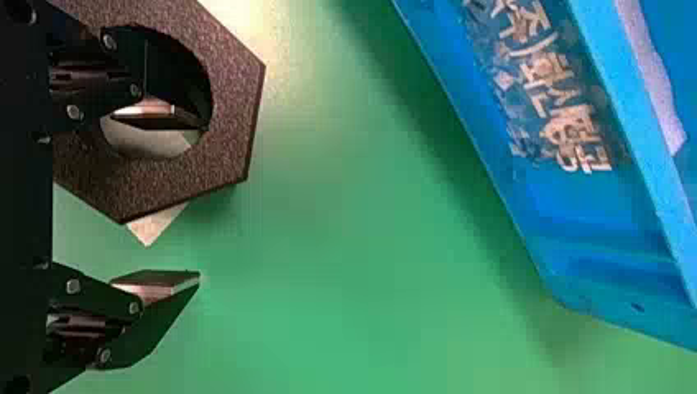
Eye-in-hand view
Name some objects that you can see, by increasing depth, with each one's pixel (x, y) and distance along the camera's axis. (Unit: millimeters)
white foam piece: [147, 230]; 181 mm
blue plastic crate: [581, 115]; 184 mm
white foam piece: [656, 82]; 306 mm

